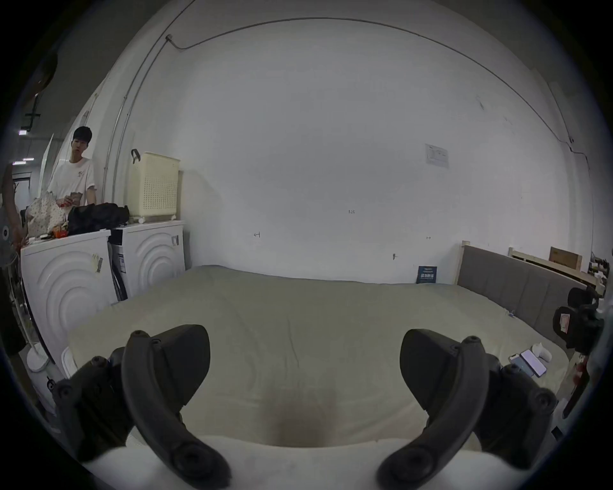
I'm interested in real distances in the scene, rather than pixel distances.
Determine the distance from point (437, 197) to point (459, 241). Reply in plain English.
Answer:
40.4 cm or so.
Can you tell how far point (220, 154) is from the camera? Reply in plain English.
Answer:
I'd estimate 117.3 cm.
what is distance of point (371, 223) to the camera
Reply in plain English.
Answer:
Estimated at 116.6 cm.
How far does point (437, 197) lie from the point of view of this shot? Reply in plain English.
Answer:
108.9 cm or so.
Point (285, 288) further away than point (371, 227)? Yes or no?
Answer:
No.
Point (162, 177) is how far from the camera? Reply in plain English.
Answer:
About 98.6 cm from the camera.
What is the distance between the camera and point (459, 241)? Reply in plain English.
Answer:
Roughly 111.0 cm from the viewpoint.
